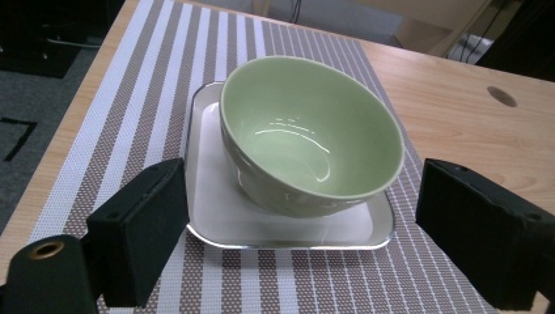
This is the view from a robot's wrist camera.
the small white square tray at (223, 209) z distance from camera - 7.6 in
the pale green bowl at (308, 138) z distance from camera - 9.5 in
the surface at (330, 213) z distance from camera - 6.5 in
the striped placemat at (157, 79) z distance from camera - 10.1 in
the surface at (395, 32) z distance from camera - 89.3 in
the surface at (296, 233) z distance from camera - 7.6 in
